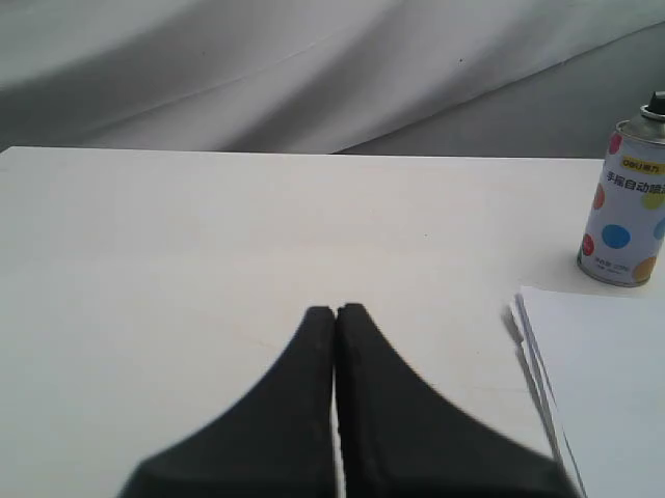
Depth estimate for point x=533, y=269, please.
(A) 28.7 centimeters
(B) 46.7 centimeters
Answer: (B) 46.7 centimeters
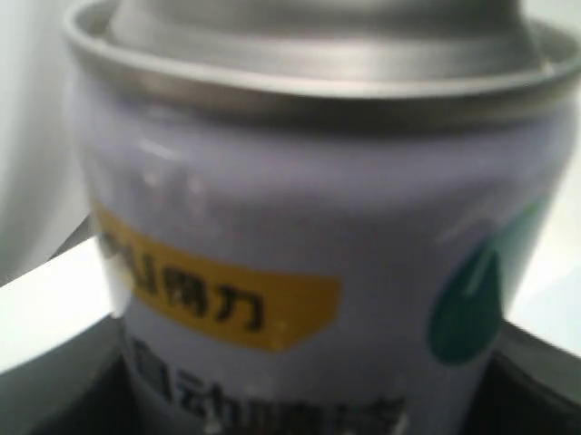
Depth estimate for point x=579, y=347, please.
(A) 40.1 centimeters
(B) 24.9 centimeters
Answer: (B) 24.9 centimeters
